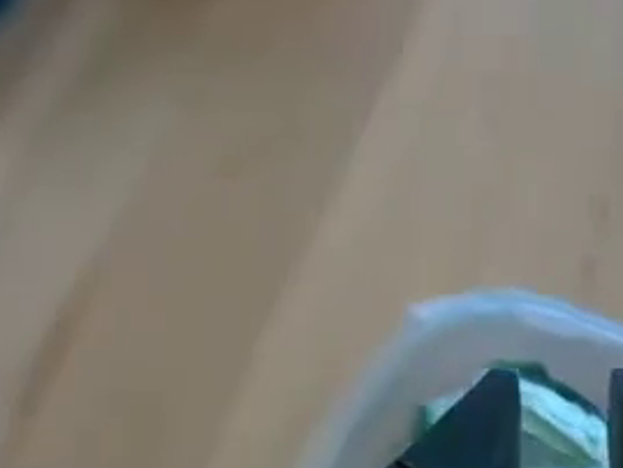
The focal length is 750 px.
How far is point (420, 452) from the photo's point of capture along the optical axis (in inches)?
2.96

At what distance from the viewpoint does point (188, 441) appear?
0.199 m

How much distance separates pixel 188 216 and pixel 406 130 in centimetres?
6.6

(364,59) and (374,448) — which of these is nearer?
(374,448)

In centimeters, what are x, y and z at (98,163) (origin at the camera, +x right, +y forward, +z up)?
(-5.7, 22.6, 1.9)

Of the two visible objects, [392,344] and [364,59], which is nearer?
[392,344]

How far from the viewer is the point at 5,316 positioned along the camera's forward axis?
21.4 centimetres

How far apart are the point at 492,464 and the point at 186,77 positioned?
0.595 feet

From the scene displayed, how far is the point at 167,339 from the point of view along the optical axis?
0.208 m

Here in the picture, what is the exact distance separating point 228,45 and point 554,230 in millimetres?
110

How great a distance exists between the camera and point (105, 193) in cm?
22.3

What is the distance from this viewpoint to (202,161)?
22.3 cm

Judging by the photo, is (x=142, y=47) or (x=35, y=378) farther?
(x=142, y=47)

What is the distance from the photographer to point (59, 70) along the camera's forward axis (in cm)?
23.6

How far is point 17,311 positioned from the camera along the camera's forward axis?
214mm

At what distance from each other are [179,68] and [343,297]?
8.4 cm

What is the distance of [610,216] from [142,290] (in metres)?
0.132

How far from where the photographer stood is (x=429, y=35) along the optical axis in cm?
22.9

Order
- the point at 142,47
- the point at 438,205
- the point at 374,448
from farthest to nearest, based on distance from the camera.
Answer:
the point at 142,47 > the point at 438,205 > the point at 374,448

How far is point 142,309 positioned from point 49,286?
0.99 inches

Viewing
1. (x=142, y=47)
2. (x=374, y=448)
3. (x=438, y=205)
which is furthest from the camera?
(x=142, y=47)

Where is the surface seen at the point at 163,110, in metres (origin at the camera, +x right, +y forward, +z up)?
(-0.041, 0.229, 0.035)

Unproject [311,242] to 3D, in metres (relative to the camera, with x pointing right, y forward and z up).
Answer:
(0.001, 0.212, -0.002)
